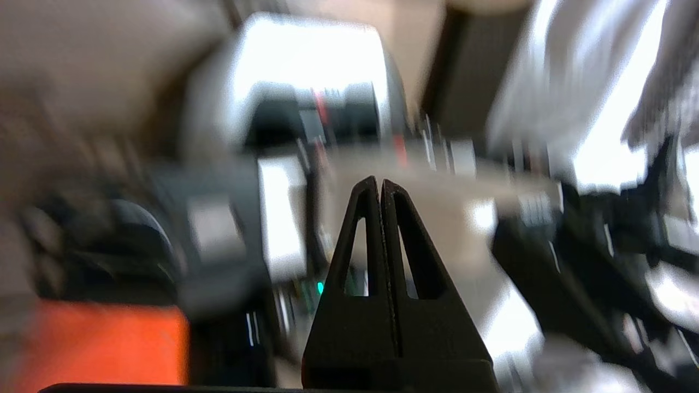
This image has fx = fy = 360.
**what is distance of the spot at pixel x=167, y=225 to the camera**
39 cm

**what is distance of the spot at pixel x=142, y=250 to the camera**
39 cm

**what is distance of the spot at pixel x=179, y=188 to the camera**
39 cm

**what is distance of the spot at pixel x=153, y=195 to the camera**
38 cm

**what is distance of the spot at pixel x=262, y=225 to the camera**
44 cm

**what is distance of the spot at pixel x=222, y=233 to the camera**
42 cm

